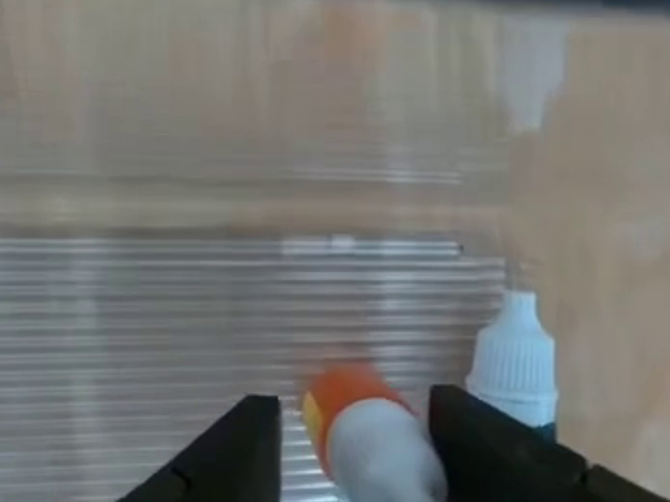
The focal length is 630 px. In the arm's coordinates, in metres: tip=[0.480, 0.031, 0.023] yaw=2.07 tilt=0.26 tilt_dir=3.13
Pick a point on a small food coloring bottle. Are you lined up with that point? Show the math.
Small food coloring bottle: at (365, 458)
Spot straight below the gripper: (355, 409)
Gap right in the picture ≈ -0.002 m
Gap up in the picture ≈ -0.002 m
Picture right, in the arm's axes = (cos(yaw), sin(yaw)) = (cos(2.07), sin(2.07)) = (-0.479, 0.878)
Picture up, in the arm's axes = (-sin(yaw), cos(yaw)) = (-0.878, -0.479)
Move = gap right × picture right + gap up × picture up = -0.002 × (-0.479, 0.878) + (-0.002) × (-0.878, -0.479) = (0.003, -0.001) m
New position = tip + move = (0.480, 0.031) + (0.003, -0.001) = (0.483, 0.030) m
Distance to move = √(0.003² + (-0.001)²) = 0.003 m
Lined up (within 0.02 m)? 0.003 < 0.02, so yes
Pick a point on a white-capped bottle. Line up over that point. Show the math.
White-capped bottle: at (516, 362)
Spot straight below the gripper: (355, 409)
Gap right in the picture ≈ 0.034 m
Gap up in the picture ≈ 0.006 m
Picture right, in the arm's axes = (cos(yaw), sin(yaw)) = (cos(2.07), sin(2.07)) = (-0.479, 0.878)
Picture up, in the arm's axes = (-sin(yaw), cos(yaw)) = (-0.878, -0.479)
Move = gap right × picture right + gap up × picture up = 0.034 × (-0.479, 0.878) + 0.006 × (-0.878, -0.479) = (-0.022, 0.027) m
New position = tip + move = (0.480, 0.031) + (-0.022, 0.027) = (0.458, 0.058) m
Distance to move = √((-0.022)² + 0.027²) = 0.035 m
Lined up before the move (within 0.02 m)? 0.035 ≥ 0.02, so no
